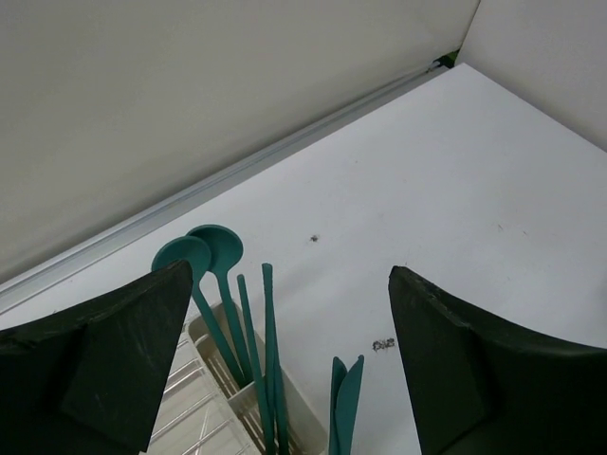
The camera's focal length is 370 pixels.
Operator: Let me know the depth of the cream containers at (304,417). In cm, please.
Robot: 26.0 centimetres
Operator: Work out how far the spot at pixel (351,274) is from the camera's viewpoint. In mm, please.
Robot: 500 millimetres
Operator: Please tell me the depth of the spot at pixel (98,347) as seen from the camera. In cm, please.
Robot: 8.5 centimetres
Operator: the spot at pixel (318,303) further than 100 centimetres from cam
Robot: no
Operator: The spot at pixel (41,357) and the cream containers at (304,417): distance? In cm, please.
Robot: 22.7 centimetres
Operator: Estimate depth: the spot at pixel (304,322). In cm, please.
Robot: 46.1 centimetres
